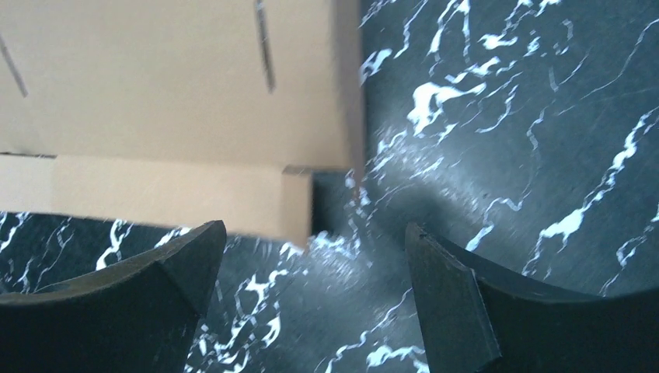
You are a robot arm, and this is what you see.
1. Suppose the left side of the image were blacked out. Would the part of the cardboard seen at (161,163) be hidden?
yes
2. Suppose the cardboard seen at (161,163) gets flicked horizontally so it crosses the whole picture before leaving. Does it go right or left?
right
